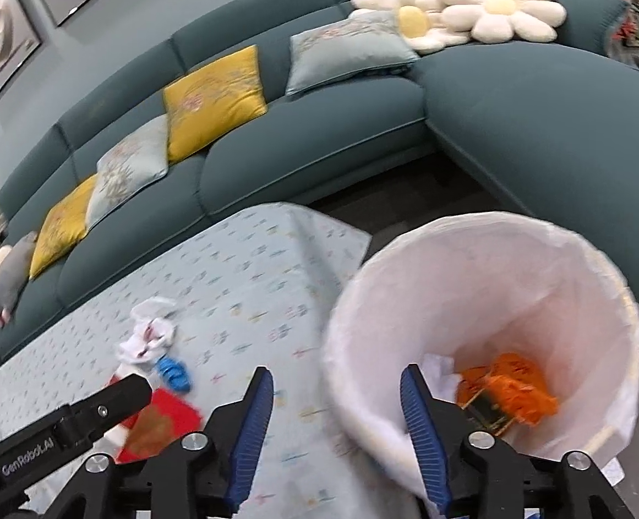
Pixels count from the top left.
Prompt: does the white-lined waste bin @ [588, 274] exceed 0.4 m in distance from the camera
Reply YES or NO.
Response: NO

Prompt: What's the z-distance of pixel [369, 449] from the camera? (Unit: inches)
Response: Seen from the camera, pixel [369, 449] lies at a depth of 7.7 in.

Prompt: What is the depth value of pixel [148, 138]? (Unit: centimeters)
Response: The camera is separated from pixel [148, 138] by 113.1 cm.

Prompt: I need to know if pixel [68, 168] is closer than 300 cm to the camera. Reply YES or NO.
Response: YES

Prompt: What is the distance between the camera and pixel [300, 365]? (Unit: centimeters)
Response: The z-distance from the camera to pixel [300, 365] is 29.1 cm.

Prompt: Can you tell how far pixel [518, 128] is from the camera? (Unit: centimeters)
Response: Pixel [518, 128] has a depth from the camera of 51.5 cm.

